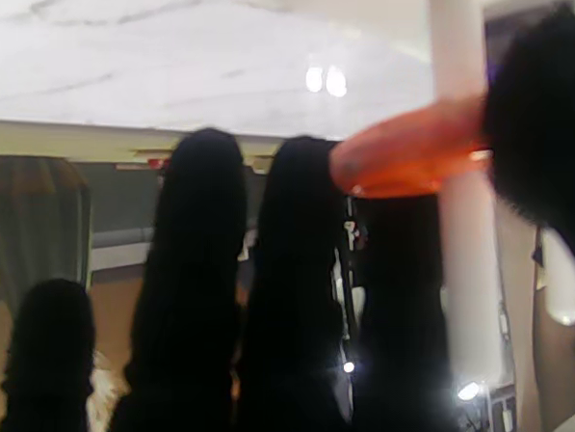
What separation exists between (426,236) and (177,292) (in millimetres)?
55

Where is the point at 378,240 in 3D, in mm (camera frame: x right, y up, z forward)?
(21, -6, 119)

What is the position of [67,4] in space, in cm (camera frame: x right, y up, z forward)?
(-7.6, 7.3, 18.3)

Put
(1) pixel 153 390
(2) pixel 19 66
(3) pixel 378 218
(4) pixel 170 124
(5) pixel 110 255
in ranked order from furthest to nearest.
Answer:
(5) pixel 110 255
(4) pixel 170 124
(2) pixel 19 66
(3) pixel 378 218
(1) pixel 153 390

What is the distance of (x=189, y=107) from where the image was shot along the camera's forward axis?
31.2 cm

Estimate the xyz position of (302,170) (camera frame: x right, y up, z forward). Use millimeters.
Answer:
(3, 10, 118)

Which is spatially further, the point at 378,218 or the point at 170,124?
the point at 170,124

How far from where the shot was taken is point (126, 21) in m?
0.20

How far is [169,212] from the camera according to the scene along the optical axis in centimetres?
11.0

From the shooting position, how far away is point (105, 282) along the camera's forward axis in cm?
64.5

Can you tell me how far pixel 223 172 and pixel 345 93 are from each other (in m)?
0.22

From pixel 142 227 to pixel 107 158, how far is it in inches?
3.86

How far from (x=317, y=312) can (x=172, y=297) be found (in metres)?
0.03

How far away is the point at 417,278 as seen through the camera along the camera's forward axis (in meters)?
0.12

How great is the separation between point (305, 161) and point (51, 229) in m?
0.55

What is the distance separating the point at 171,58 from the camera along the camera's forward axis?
0.24 m

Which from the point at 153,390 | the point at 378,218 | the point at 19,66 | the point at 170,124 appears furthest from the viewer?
the point at 170,124

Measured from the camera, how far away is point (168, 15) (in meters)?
0.20

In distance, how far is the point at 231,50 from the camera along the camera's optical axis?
239 millimetres

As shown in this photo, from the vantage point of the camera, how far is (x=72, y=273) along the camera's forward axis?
0.61 meters

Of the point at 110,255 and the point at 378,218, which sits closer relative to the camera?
the point at 378,218
